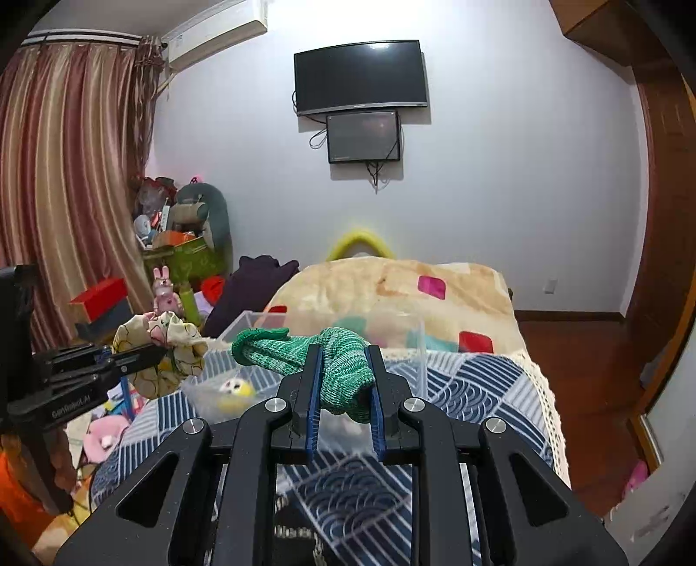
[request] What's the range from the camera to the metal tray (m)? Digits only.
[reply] not in the image
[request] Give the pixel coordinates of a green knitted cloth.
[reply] <339, 356>
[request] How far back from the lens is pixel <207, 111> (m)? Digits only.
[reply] 1.416
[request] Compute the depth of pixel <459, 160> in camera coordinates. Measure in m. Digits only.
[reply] 1.252
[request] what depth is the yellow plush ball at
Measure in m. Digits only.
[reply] 0.286
